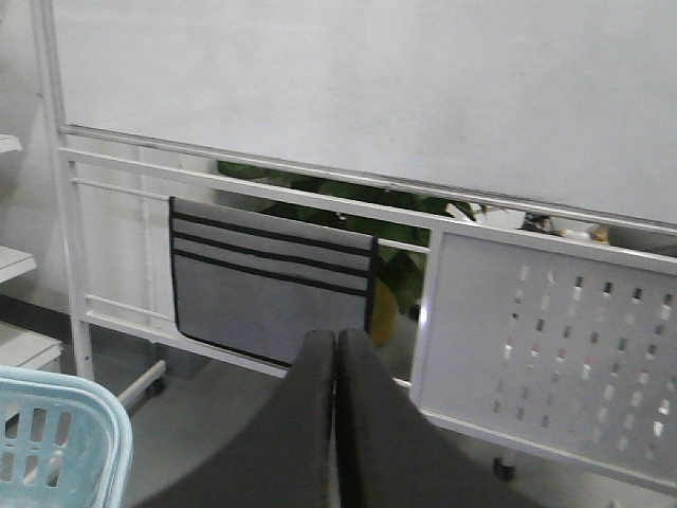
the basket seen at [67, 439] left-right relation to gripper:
left
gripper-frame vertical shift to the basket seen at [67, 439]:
down: 7.4 inches
